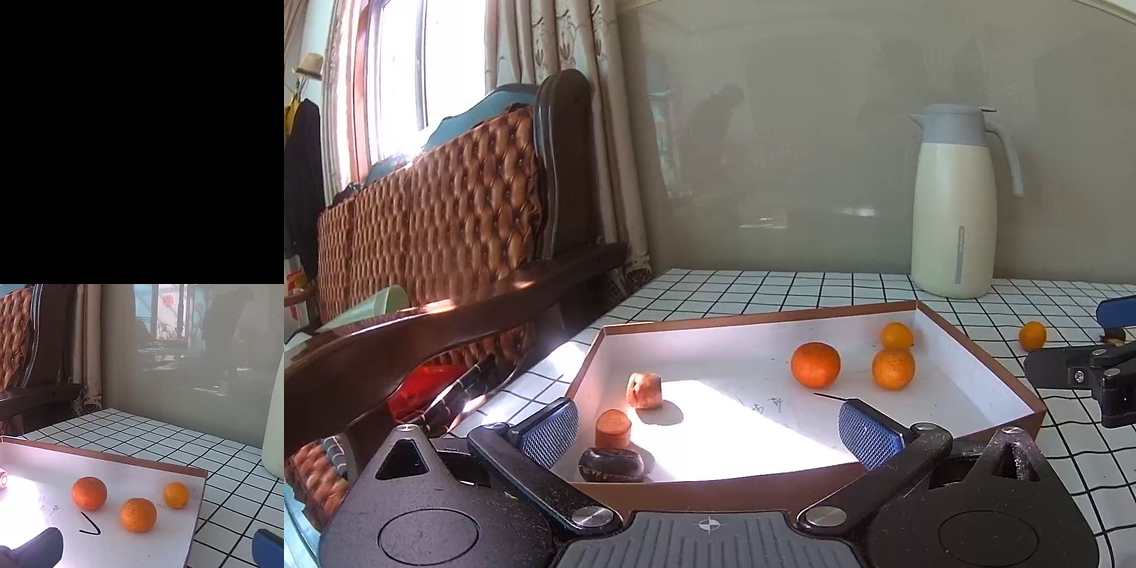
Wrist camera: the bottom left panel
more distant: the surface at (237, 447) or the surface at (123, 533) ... the surface at (237, 447)
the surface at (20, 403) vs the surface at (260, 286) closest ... the surface at (260, 286)
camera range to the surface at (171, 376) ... 69.7cm
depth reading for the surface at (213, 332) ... 60.4cm
